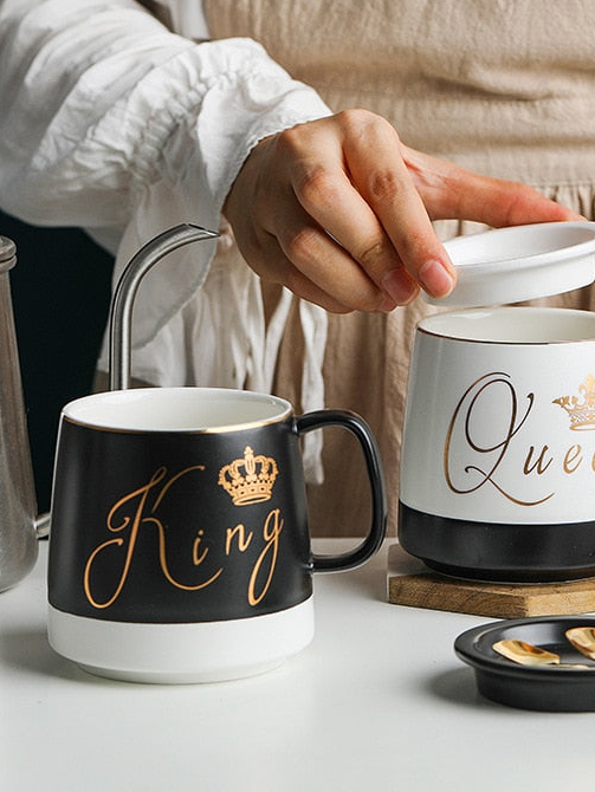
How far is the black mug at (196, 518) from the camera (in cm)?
91.8
